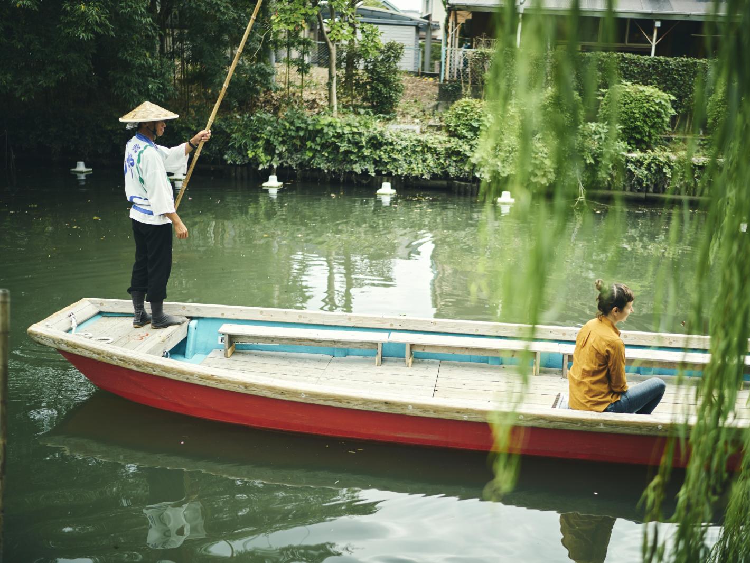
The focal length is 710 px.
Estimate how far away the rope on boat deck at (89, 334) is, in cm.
519.1
